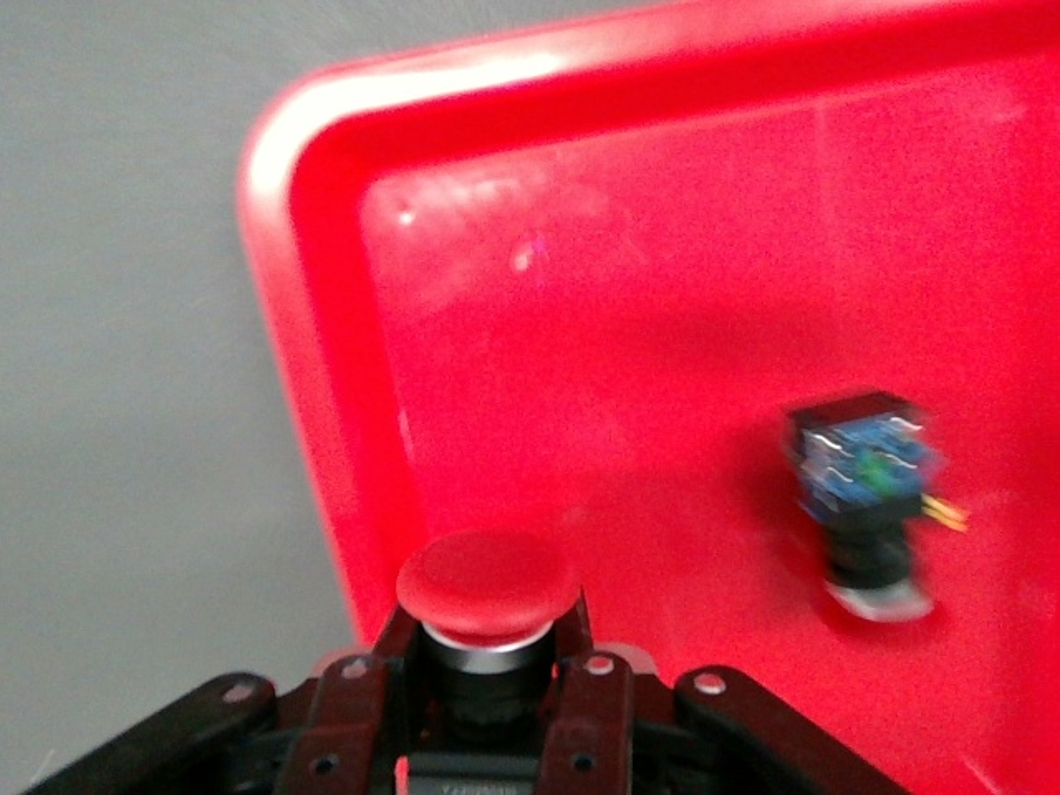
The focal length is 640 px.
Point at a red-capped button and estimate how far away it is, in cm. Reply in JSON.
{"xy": [484, 587], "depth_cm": 13.0}
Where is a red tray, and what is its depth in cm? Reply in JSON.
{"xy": [560, 260], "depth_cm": 20.7}
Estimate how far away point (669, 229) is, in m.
0.203
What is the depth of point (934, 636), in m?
0.243
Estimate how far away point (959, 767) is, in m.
0.259
